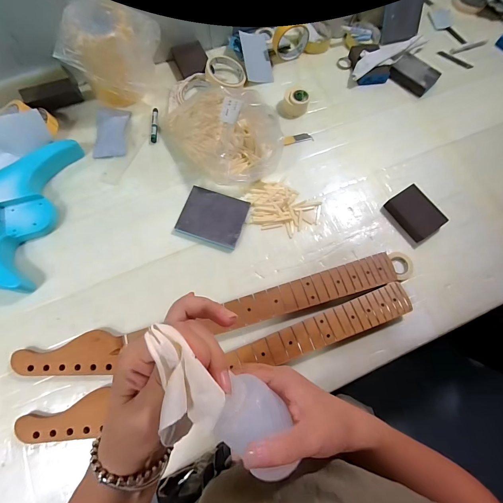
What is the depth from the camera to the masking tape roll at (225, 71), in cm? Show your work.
Edges: (204, 72), (245, 72)
Actual size parallel to the image plane ~ 9.2 cm
Apparent size = 245 - 204 = 41 px
Focal length ~ 300 px
Depth = focal length * actual size / apparent size = 300 * 9.2 / 41 = 67.3 cm
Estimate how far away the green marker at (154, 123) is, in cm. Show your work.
Edges: (156, 107), (153, 143)
Actual size parallel to the image plane ~ 7.8 cm
Apparent size = sqrt((156 - 153)**2 + (143 - 107)**2) = 36 px
Depth = focal length * actual size / apparent size = 300 * 7.8 / 36 = 65.0 cm
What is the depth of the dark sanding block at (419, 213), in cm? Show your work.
Edges: (396, 194), (433, 234)
Actual size parallel to the image plane ~ 10.7 cm
Apparent size = sqrt((433 - 396)**2 + (234 - 194)**2) = 54 px
Depth = focal length * actual size / apparent size = 300 * 10.7 / 54 = 59.4 cm
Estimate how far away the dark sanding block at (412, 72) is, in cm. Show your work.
Edges: (394, 62), (431, 87)
Actual size parallel to the image plane ~ 10.7 cm
Apparent size = sqrt((431 - 394)**2 + (87 - 62)**2) = 45 px
Depth = focal length * actual size / apparent size = 300 * 10.7 / 45 = 71.3 cm
